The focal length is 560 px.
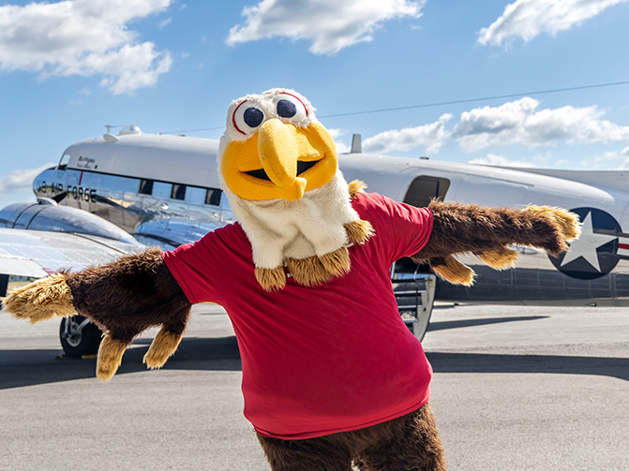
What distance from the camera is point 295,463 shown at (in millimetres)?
2036

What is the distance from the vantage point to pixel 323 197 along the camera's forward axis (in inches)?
80.9

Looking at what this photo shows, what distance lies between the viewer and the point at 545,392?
5.48 meters

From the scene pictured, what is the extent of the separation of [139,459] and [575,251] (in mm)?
5320

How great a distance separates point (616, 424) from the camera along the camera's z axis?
4.54 m

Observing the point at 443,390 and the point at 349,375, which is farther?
the point at 443,390

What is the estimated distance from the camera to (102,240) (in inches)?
344

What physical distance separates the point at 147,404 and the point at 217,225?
171 inches

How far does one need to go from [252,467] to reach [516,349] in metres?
5.47

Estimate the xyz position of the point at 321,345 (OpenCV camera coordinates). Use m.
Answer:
(0.03, 0.39, 1.99)

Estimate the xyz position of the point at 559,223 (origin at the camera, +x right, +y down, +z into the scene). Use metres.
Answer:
(1.07, -0.05, 2.47)

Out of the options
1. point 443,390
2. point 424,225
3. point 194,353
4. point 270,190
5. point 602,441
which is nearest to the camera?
point 270,190

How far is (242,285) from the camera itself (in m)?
2.09

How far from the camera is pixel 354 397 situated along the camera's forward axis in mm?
1978

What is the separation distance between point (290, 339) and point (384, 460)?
0.59 metres

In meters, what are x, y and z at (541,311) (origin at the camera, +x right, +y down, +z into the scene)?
(5.84, 1.96, 14.52)

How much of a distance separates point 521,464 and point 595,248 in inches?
148

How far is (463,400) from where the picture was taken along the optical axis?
5.27 m

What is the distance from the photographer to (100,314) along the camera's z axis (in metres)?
2.18

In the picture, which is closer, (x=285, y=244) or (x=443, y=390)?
(x=285, y=244)

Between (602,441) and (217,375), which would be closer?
(602,441)

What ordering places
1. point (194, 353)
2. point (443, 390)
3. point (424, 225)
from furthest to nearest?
1. point (194, 353)
2. point (443, 390)
3. point (424, 225)

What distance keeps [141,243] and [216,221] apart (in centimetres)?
130
